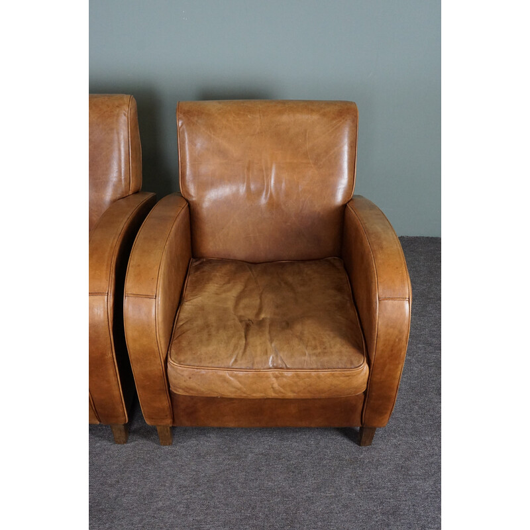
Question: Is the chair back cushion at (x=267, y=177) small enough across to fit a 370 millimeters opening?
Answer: No

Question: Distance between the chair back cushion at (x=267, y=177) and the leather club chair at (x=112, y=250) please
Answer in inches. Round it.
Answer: 22 inches

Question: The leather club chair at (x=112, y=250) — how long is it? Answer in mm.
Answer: 947 millimeters

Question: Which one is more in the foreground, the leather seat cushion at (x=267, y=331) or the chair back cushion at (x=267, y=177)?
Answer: The leather seat cushion

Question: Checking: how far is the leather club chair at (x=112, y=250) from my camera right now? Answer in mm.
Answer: 1883 millimeters

